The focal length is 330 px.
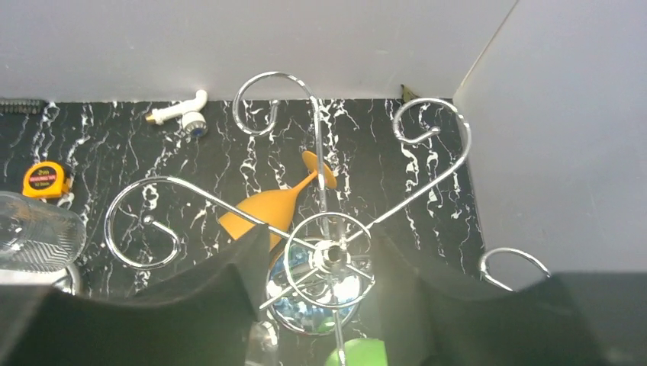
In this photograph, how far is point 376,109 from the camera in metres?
0.613

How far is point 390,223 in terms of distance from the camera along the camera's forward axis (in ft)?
1.769

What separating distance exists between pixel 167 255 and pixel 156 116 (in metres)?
0.234

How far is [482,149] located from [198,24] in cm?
47.3

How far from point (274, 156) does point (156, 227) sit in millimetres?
218

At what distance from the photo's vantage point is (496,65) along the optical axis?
1.634ft

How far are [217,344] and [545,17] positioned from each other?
49.3cm

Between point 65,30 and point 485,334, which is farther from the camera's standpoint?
point 65,30

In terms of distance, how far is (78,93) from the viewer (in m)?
0.562

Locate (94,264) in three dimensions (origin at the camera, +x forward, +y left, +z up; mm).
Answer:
(487, 342, -117)

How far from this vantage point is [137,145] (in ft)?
1.829

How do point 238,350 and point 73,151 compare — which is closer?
point 238,350

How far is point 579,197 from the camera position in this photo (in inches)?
13.75

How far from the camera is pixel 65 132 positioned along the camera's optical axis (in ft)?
1.825

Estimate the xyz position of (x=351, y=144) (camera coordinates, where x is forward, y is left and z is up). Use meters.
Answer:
(0.584, -0.048, 0.074)

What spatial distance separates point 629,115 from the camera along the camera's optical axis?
300mm

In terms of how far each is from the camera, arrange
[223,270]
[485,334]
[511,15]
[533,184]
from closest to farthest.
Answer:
1. [485,334]
2. [223,270]
3. [533,184]
4. [511,15]

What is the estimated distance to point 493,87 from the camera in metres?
0.509

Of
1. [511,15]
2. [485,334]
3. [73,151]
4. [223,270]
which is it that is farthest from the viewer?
[73,151]

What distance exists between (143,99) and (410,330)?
2.091 ft

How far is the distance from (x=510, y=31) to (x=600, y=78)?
0.173 meters

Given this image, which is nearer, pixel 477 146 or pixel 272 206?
pixel 272 206

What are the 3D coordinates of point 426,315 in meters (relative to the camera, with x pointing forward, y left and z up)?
(0.077, -0.024, -0.030)
